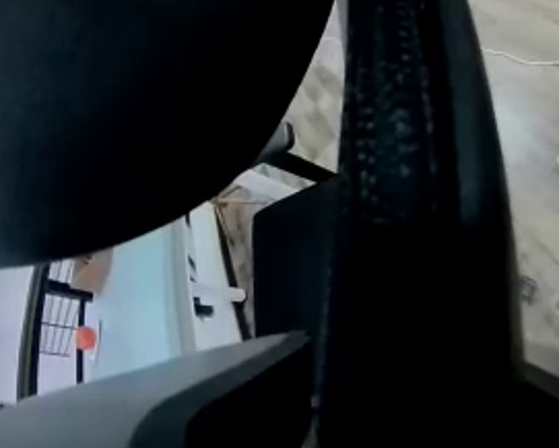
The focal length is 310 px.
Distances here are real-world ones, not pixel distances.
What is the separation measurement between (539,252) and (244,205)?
1.69 m

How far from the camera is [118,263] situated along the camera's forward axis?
1031 millimetres

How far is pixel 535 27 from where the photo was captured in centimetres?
75.4

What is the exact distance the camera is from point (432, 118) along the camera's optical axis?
0.07 m

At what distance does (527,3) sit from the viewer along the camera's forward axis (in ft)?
2.57

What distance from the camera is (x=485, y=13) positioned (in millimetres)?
937

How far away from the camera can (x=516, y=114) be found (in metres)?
0.79

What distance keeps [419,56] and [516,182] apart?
97.4 centimetres

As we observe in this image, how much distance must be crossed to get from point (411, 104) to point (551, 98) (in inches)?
43.10

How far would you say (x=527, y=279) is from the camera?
69.7 cm

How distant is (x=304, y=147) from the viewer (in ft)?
5.75

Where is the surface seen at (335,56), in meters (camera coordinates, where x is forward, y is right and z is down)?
(1.740, 0.301, -1.029)

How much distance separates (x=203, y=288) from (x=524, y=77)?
1.76m

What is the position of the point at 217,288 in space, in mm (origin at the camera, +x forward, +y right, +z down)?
(1810, -348, 356)

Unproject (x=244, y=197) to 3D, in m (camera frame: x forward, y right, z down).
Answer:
(2.065, -0.227, -0.170)

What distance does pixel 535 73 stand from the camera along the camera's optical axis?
74.7 cm

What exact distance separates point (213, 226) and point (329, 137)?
101.0cm
